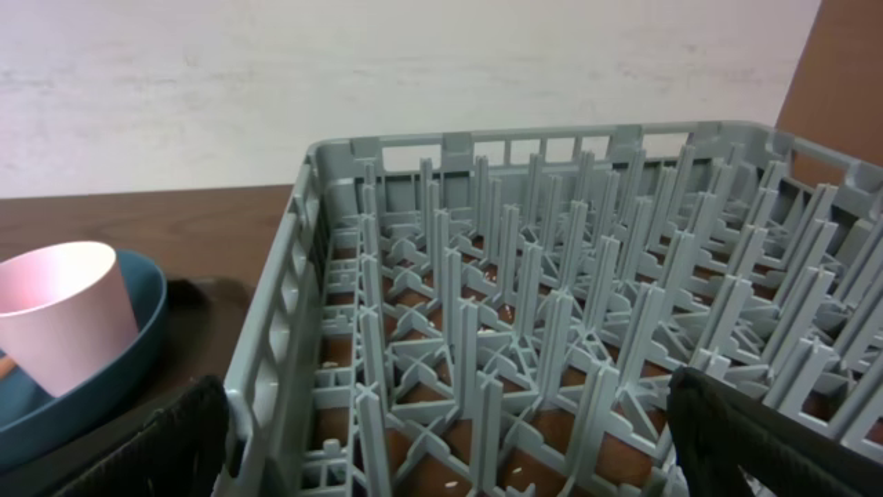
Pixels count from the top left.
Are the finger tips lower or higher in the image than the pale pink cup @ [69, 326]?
lower

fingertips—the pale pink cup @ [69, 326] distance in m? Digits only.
0.266

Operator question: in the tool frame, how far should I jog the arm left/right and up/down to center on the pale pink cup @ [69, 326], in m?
left by 0.213 / down by 0.077

